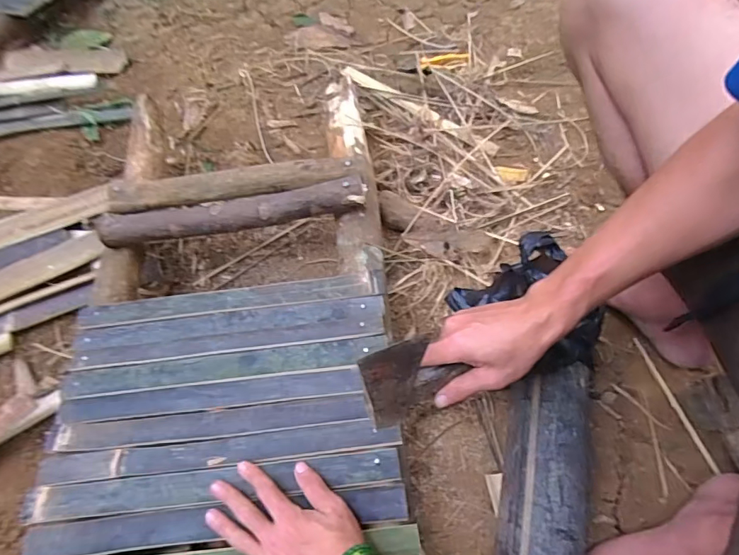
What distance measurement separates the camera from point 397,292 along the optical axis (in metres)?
0.721

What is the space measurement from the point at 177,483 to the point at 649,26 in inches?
26.11

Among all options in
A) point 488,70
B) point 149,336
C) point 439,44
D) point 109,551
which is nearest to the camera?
point 109,551

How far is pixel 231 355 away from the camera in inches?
22.73

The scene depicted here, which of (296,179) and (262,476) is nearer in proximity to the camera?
(262,476)

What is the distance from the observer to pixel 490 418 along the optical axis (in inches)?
24.26

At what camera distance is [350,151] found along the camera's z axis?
2.443ft

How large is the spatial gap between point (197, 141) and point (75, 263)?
1.086 feet

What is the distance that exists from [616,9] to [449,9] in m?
0.829

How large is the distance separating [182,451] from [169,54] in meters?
0.968

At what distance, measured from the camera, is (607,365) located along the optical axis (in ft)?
2.112

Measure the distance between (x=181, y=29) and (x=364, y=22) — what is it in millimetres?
453

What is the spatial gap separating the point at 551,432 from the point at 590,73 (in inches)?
15.18

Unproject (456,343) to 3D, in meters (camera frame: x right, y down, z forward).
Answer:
(0.080, 0.061, 0.429)

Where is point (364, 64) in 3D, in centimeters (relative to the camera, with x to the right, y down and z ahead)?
(-1.2, -47.7, 104.4)

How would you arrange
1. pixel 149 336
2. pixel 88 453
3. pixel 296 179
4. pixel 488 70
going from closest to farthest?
pixel 88 453, pixel 149 336, pixel 296 179, pixel 488 70

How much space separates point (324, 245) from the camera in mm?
792

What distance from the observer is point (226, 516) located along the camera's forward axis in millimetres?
473

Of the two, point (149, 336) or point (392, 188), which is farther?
point (392, 188)

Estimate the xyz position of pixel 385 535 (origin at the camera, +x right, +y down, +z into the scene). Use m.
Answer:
(0.016, 0.262, 0.472)

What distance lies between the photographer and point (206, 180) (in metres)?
0.687

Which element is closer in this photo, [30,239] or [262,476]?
[262,476]

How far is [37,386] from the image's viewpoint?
70.8cm
